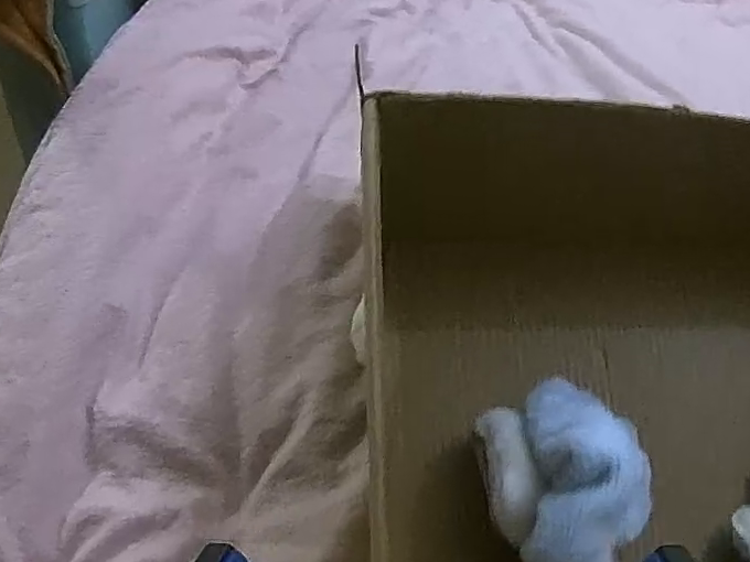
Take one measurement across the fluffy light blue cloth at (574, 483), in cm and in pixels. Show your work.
True size ≈ 6.2 cm
Opposite edges: (485, 500), (651, 469)
Size in pixels = √((651 - 485)² + (500 - 469)²) = 169 px
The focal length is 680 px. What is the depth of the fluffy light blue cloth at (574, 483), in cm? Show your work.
Depth = focal length · true size / size in pixels = 680 · 6.2 / 169 = 24.9 cm
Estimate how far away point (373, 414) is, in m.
0.199
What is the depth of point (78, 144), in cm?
38.2
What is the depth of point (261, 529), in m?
0.289
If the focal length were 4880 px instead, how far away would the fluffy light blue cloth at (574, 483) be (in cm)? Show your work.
Depth = focal length · true size / size in pixels = 4880 · 6.2 / 169 = 179.0 cm
